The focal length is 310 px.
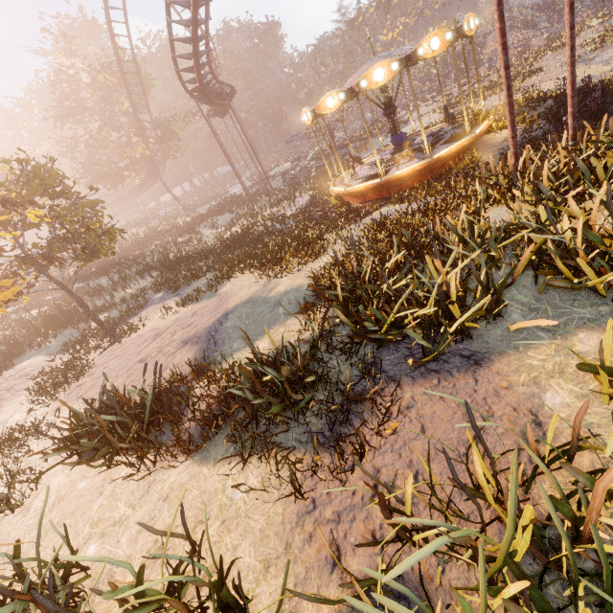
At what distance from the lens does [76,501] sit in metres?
5.29

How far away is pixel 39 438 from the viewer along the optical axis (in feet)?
24.4

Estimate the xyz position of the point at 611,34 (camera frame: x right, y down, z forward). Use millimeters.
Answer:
(22846, -20407, 22953)

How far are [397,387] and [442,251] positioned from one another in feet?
11.2

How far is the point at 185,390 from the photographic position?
6.22 meters

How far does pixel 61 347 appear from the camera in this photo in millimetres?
12789

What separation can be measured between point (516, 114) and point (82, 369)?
70.2 feet

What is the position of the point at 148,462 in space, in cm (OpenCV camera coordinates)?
(-271, 268, 528)

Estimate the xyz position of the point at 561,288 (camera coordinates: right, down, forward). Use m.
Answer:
(3.61, -0.25, 4.34)

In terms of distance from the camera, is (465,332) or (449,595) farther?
(465,332)

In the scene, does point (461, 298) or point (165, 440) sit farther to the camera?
point (165, 440)

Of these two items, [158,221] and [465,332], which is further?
[158,221]

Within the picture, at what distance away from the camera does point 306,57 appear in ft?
253

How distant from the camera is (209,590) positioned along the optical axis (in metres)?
3.11

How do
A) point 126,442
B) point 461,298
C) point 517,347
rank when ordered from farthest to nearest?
1. point 126,442
2. point 461,298
3. point 517,347

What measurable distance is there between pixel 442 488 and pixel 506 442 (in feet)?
2.81

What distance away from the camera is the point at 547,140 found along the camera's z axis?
11.0 metres

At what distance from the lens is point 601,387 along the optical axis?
3.12 m

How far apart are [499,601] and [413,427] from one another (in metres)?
1.77

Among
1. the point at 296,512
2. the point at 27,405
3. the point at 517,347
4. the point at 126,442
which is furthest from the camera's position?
the point at 27,405

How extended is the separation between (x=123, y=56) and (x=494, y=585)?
50.5 metres

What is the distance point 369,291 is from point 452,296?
5.31 ft

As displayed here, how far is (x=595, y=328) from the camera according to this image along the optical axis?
3650 millimetres
